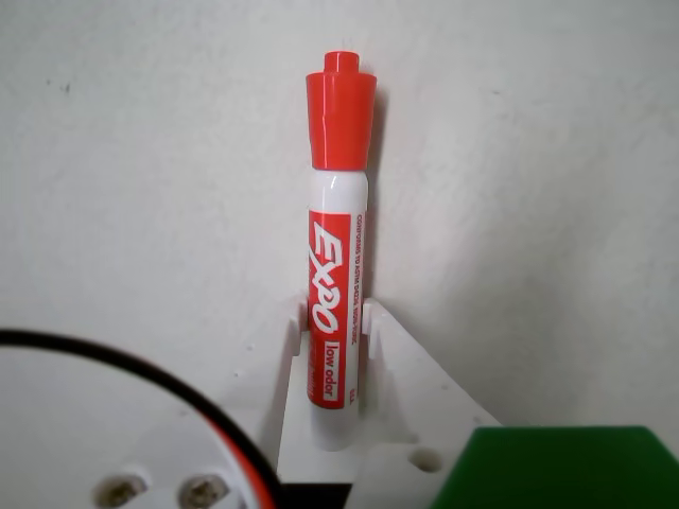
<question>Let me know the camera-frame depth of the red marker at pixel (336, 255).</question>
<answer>The red marker at pixel (336, 255) sits about 5.0 in away.</answer>
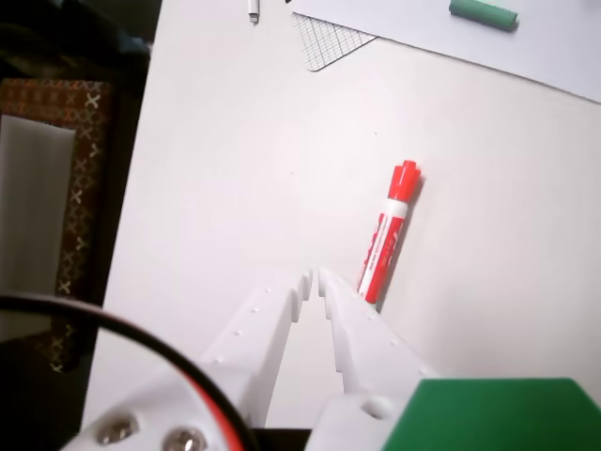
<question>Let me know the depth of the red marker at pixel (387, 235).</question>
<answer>The red marker at pixel (387, 235) sits about 9.6 in away.</answer>
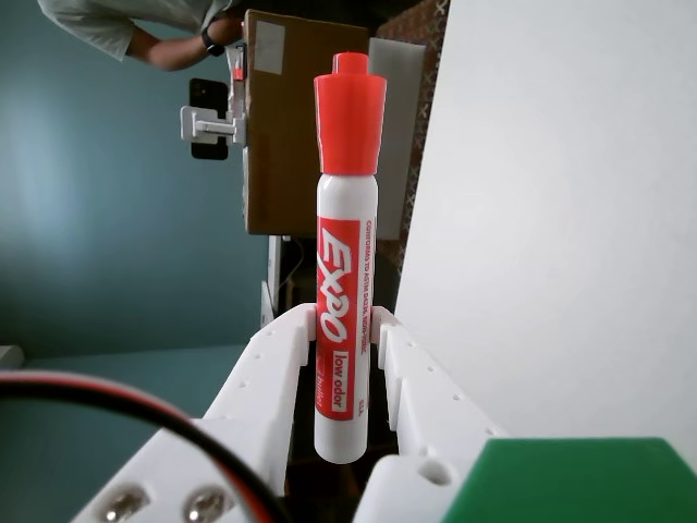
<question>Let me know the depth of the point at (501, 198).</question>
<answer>The point at (501, 198) sits about 14.2 in away.</answer>
